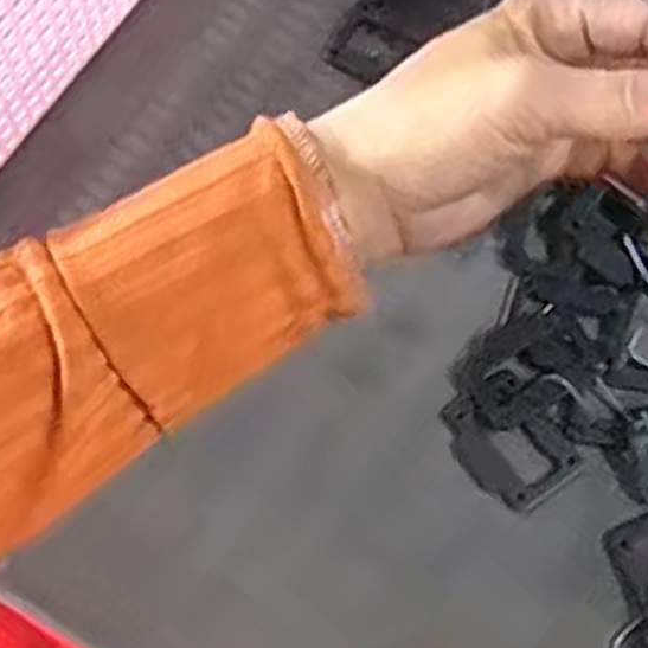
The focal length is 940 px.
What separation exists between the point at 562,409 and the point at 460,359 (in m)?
0.045

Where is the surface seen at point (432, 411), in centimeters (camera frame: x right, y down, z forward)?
(4.3, 3.4, 36.8)

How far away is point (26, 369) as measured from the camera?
0.895 feet

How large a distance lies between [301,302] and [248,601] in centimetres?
12.3

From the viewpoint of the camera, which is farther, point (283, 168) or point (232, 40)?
point (232, 40)

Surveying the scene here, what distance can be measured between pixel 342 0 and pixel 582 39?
187mm

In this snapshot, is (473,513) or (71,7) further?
(71,7)

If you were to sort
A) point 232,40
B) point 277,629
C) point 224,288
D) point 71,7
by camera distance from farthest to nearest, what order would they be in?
point 232,40
point 71,7
point 277,629
point 224,288

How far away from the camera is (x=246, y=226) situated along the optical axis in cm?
27.9

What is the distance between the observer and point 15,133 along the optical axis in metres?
0.413

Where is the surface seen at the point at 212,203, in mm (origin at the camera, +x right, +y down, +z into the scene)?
(-32, -35, 281)

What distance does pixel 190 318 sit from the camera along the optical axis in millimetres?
276

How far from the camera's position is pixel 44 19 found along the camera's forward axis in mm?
384

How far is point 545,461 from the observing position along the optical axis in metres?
0.360

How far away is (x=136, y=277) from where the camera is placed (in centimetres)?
27.5

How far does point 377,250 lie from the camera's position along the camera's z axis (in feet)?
0.993

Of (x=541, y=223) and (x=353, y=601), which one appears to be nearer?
(x=353, y=601)

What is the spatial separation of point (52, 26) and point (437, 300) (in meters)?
0.185

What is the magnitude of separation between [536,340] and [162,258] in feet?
0.555

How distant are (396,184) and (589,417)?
0.137 m

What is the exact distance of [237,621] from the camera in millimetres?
341

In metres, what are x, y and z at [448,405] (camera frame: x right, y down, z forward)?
(0.049, 0.032, 0.369)

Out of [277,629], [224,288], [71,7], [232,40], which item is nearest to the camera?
[224,288]
